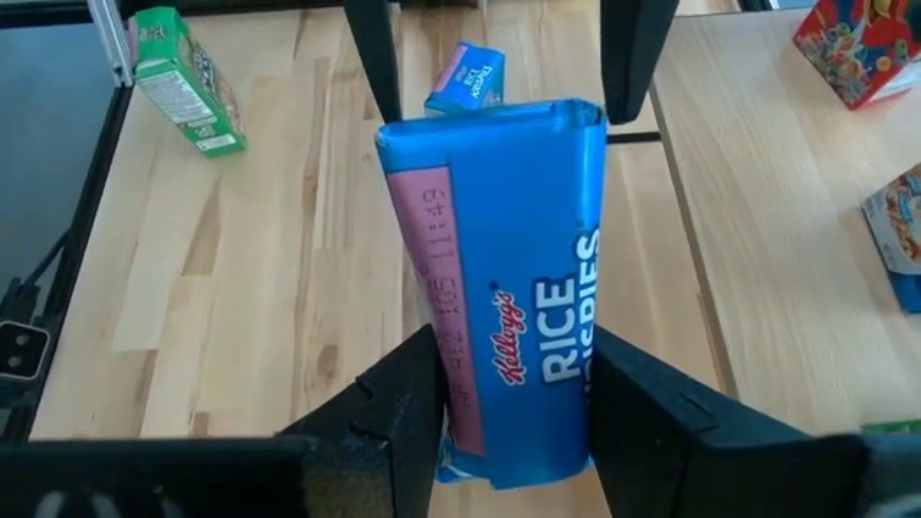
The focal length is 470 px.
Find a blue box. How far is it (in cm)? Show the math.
Location: (468, 91)
Edge pixels: (439, 78), (502, 81)
Size in pixels = √((502 - 439)² + (81 - 78)²) = 63 px
Real size ≈ 5.3 cm
Depth = focal length · real size / size in pixels = 470 · 5.3 / 63 = 39.5 cm
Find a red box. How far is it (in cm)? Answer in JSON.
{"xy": [858, 35], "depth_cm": 29.4}
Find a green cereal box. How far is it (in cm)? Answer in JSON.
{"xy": [177, 76], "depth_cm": 39.6}
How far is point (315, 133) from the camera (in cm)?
50.6
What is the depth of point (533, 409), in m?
0.088
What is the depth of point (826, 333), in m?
0.257
